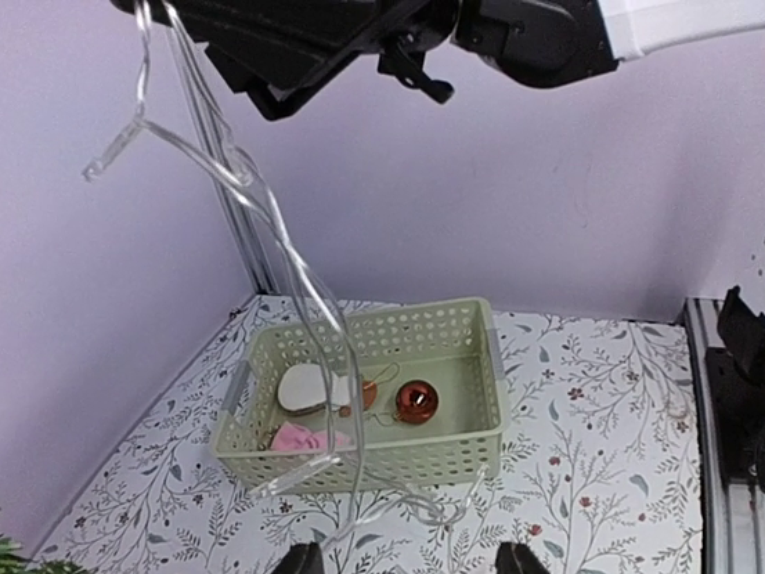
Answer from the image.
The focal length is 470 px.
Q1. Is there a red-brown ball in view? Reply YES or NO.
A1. YES

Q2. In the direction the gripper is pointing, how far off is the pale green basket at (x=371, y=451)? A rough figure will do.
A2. 26 cm

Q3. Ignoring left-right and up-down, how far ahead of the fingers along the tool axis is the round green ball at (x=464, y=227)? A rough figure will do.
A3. I can't see the round green ball here.

